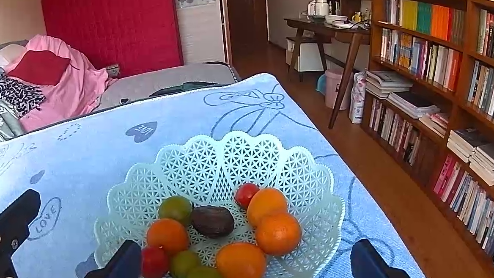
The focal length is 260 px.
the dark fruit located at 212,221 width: 4.0 centimeters.
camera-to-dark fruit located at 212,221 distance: 23.4 centimeters.
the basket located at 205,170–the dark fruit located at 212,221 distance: 8.4 centimeters.
